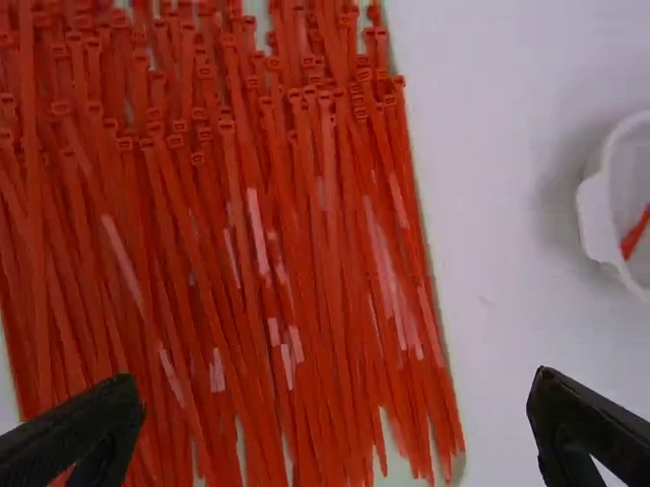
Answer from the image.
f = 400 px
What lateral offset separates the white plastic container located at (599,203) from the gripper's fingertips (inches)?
right by 7.2 inches
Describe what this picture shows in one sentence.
Many red cable ties lie in a dense layer on a white surface, with part of a white container at the right and two dark gripper fingers at the bottom corners.
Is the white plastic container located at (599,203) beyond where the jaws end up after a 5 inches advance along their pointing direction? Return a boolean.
true
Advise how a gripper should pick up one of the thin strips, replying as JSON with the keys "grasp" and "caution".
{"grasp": "pinch a single strip across its narrow width, near the head end", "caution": "separate it from its neighbours first, since the strips overlap and several may come up together"}
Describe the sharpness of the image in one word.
Soft
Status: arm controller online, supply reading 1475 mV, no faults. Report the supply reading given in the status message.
The supply reading is 1475 mV.
